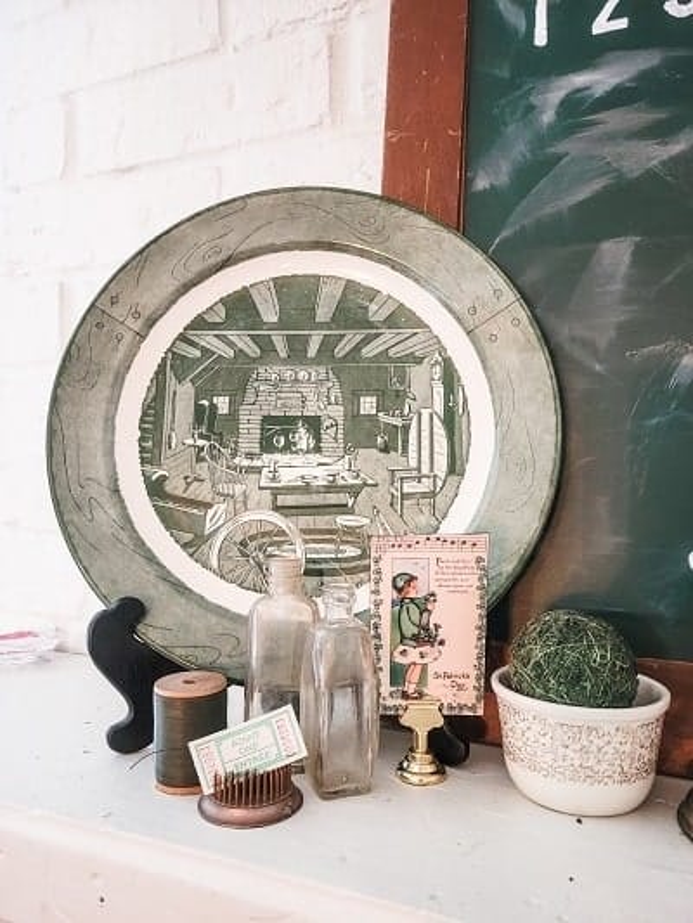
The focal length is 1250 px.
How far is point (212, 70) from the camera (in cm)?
84.0
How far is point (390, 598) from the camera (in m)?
0.686
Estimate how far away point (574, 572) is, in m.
0.709
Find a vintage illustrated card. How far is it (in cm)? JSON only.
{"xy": [430, 619], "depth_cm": 68.5}
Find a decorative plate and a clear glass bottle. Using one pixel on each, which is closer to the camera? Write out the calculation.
Decorative plate: pixel (243, 400), depth ≈ 77.5 cm
Clear glass bottle: pixel (340, 698), depth ≈ 66.4 cm
Compare the depths: 66.4 < 77.5
Closer to the camera: clear glass bottle
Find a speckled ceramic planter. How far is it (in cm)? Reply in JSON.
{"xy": [582, 748], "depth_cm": 63.2}
